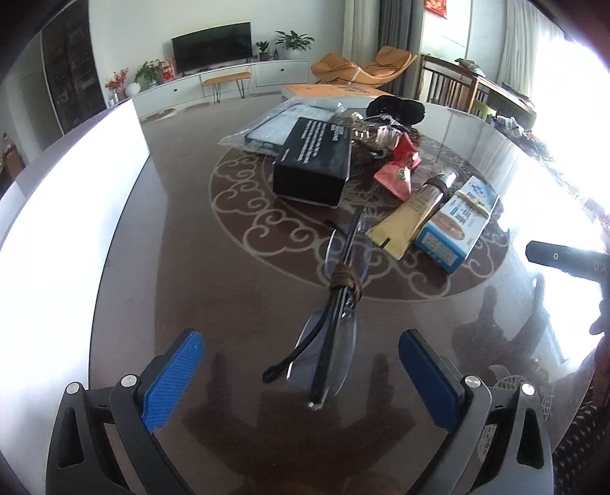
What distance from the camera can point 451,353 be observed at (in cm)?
12.1

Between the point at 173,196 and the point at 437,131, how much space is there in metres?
0.45

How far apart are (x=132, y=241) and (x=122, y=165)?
0.369 ft

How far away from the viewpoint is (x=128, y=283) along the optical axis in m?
0.15

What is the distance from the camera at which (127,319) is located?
13.4 cm

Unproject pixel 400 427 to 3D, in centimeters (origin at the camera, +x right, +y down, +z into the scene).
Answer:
(5.6, 9.1, 9.8)

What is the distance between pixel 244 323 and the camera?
13.6 centimetres

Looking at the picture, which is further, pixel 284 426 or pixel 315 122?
pixel 315 122

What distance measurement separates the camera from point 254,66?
1.85m

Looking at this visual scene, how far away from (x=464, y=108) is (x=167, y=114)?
9.453 feet

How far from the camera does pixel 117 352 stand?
0.391ft

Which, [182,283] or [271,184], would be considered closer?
[182,283]

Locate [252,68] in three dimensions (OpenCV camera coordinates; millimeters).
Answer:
(-505, -2136, 1862)

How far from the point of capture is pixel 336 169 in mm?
171

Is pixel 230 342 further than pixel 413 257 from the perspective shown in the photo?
No

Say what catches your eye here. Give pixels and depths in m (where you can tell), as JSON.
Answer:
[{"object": "orange lounge chair", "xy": [365, 68]}, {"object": "flat television", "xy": [212, 47]}, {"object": "small wooden bench", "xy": [226, 79], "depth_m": 1.739}]

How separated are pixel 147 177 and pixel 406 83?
272.0 cm

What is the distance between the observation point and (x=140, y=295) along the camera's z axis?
0.15 m
